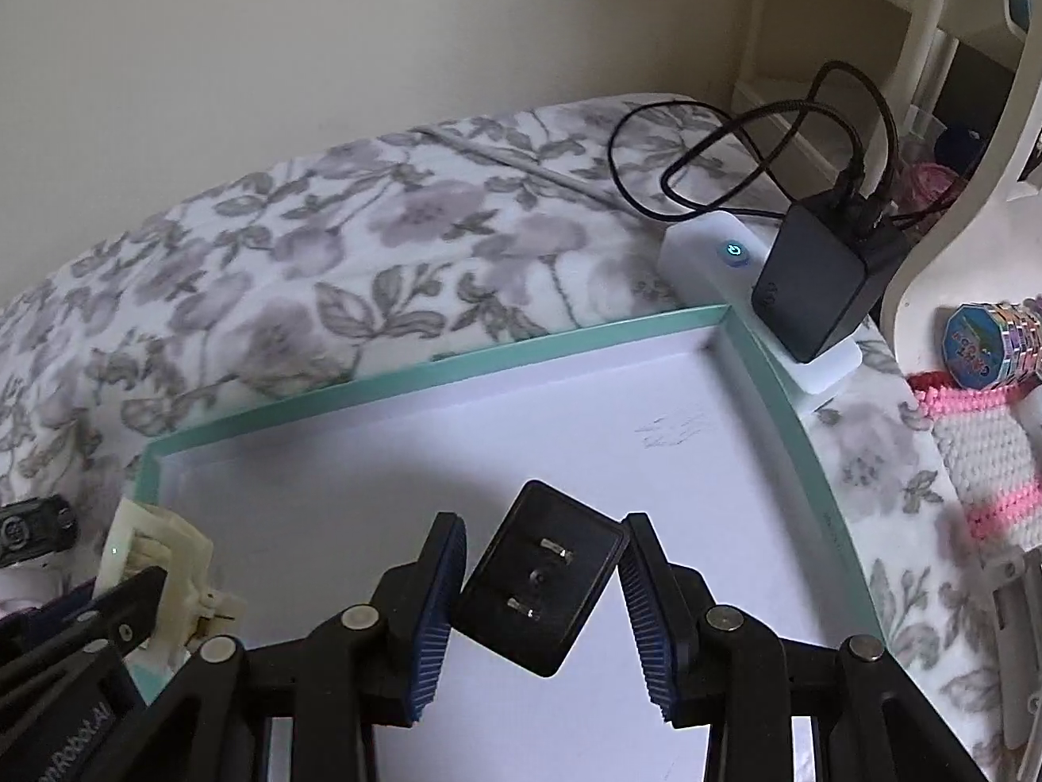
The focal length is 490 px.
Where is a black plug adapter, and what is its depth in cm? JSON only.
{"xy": [828, 269], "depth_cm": 15.4}
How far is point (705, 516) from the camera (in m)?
0.191
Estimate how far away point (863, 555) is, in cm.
17.6
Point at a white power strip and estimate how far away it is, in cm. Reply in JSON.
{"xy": [709, 255], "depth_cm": 23.0}
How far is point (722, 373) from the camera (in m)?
0.224
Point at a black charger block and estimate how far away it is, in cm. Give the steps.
Location: (537, 581)
Opposite edges: (486, 548), (593, 607)
Span in the image = √((593 - 486)² + (607 - 548)²) = 122 px
True span ≈ 2.6 cm
Depth = focal length × true span / span in the image = 490 × 2.6 / 122 = 10.4 cm
